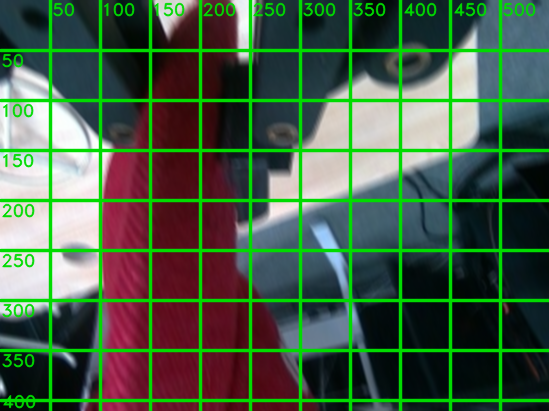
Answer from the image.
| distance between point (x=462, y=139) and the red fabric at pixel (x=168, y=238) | 46.3 centimetres |
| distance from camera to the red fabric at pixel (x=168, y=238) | 6.5 centimetres |
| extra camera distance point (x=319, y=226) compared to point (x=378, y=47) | 146.4 centimetres |
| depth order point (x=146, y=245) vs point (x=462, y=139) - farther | point (x=462, y=139) |
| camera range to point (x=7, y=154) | 34.7 centimetres |
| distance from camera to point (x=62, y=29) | 5.0 centimetres |
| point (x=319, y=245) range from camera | 169.2 centimetres |
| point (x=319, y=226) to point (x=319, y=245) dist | 19.8 centimetres |
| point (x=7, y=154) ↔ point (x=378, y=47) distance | 39.9 centimetres |
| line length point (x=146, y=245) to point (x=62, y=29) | 3.4 centimetres |
